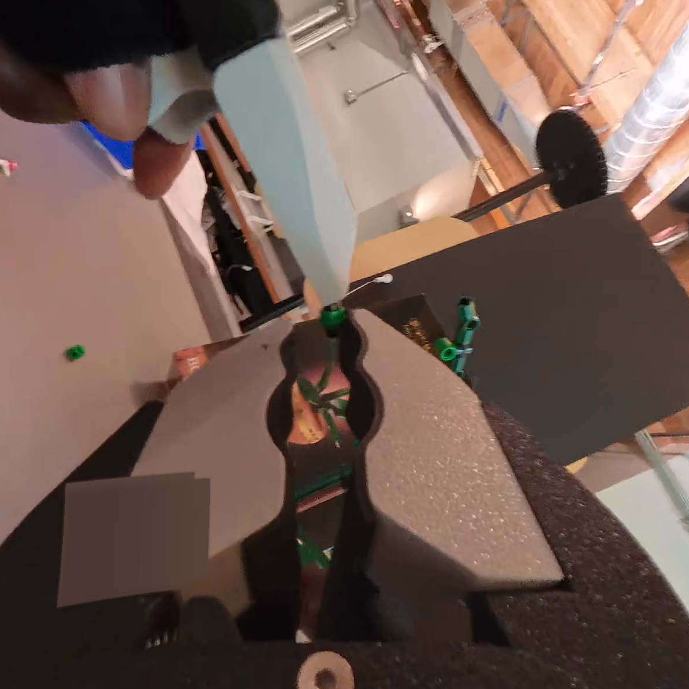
What is the range offset of the spot at (671, 410) behind the bare stem at pixel (468, 314)?
=> 333 mm
What is the range offset of the spot at (626, 414) behind the spot at (305, 438)?
=> 153 mm
What is the range offset of the spot at (636, 383) behind the spot at (322, 228)?
=> 446 mm
What is the range offset of the spot at (164, 203) behind the spot at (419, 485)?
=> 620 mm
